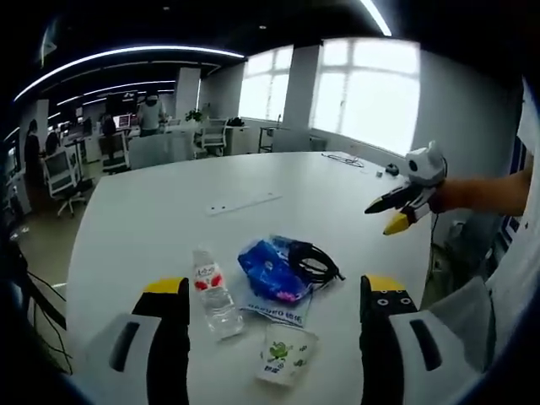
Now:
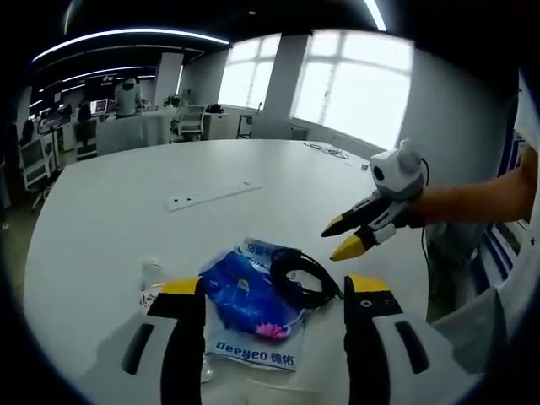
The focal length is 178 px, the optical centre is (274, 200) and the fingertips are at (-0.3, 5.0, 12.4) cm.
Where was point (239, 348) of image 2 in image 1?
[263, 307]
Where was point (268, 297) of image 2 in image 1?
[286, 274]
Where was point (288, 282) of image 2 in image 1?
[301, 265]
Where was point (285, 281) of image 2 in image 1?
[299, 264]
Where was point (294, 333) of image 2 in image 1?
[303, 300]
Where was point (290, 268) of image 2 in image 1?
[304, 257]
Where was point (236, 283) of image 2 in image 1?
[264, 263]
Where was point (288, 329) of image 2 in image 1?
[299, 296]
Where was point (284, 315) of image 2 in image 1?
[297, 286]
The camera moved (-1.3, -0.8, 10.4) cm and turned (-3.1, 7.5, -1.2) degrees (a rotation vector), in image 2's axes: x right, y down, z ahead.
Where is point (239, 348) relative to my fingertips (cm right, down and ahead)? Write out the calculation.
Same point in image 1: (263, 307)
Lens distortion: too large to triangulate
Estimated depth ≈ 14.4 cm
Right of the camera ≈ -3.9 cm
Down from the camera ≈ 16.4 cm
Offset = (right, down, depth) − fingertips = (-3.9, 16.4, 14.4) − (-0.3, 5.0, 12.4) = (-3.6, 11.4, 2.0) cm
Would closing now pinch that exact spot? no
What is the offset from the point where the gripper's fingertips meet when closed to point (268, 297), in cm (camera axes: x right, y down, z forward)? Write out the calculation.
Same point in image 1: (286, 274)
Lens distortion: too large to triangulate
Estimated depth ≈ 20.0 cm
Right of the camera ≈ -0.7 cm
Down from the camera ≈ 12.2 cm
Offset = (right, down, depth) − fingertips = (-0.7, 12.2, 20.0) − (-0.3, 5.0, 12.4) = (-0.4, 7.2, 7.6) cm
Would closing now pinch that exact spot? no
